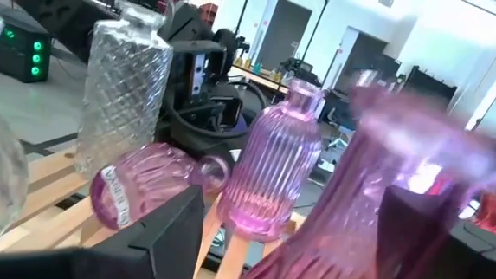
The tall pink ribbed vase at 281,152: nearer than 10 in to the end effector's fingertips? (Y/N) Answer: Y
